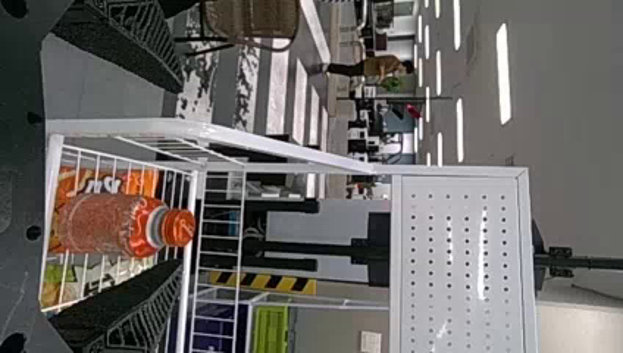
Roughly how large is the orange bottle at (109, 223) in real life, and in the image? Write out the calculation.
Actual span ~ 13.4 cm
Edges: (58, 220), (193, 230)
Apparent span = sqrt((193 - 58)**2 + (230 - 220)**2) = 135 px
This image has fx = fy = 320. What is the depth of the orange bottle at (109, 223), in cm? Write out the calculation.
Depth = focal length * actual span / apparent span = 320 * 13.4 / 135 = 31.8 cm
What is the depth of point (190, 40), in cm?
152.3
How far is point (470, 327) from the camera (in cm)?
44.1
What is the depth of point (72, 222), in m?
0.31
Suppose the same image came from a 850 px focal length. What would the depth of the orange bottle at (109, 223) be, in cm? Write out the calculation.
Depth = focal length * actual span / apparent span = 850 * 13.4 / 135 = 84.4 cm
